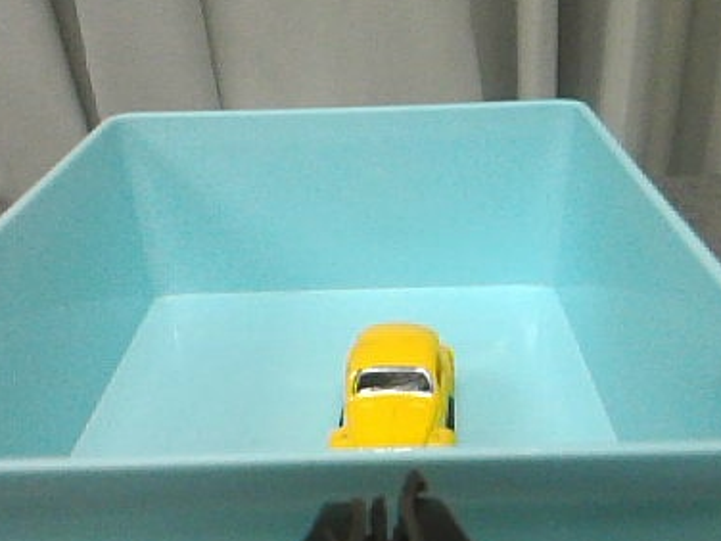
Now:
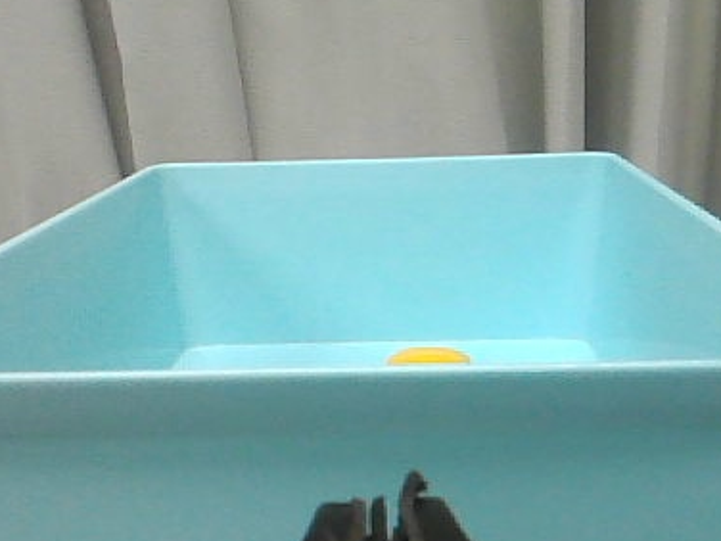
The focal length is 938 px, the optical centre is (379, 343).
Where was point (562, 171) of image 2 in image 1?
[530, 120]
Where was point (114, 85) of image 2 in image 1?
[65, 3]
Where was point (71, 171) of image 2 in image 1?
[27, 96]
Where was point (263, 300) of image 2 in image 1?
[231, 248]
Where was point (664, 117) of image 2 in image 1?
[639, 33]
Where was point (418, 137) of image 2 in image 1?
[387, 56]
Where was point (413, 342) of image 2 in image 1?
[382, 288]
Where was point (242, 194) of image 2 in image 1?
[205, 143]
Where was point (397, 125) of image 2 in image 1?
[365, 44]
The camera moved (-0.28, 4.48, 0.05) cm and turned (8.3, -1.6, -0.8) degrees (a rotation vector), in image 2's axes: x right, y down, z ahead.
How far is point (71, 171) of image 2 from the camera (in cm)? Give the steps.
Same point in image 1: (27, 96)
Lens distortion: small
With the camera's turn undone = (27, 96) rotated by (-8.3, 1.6, 0.8) degrees = (68, 234)
Disparity in y = 234 − 171 = 63 px
Pixels from centre = 234 − 343 = -109 px
Depth = (focal length × move down − pixels from centre × move ahead) ÷ disparity = (938 × 4.48 − (-109) × 0.05) ÷ 63 = (4202.24 − (-5.45)) ÷ 63 = 4207.69 ÷ 63 = 66.8 cm
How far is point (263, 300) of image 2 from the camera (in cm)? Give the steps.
Same point in image 1: (231, 248)
Lens distortion: small
With the camera's turn undone = (231, 248) rotated by (-8.3, 1.6, 0.8) degrees = (259, 382)
Disparity in y = 382 − 300 = 82 px
Pixels from centre = 382 − 343 = 39 px
Depth = (focal length × move down − pixels from centre × move ahead) ÷ disparity = (938 × 4.48 − 39 × 0.05) ÷ 82 = (4202.24 − 1.95) ÷ 82 = 4200.29 ÷ 82 = 51.2 cm
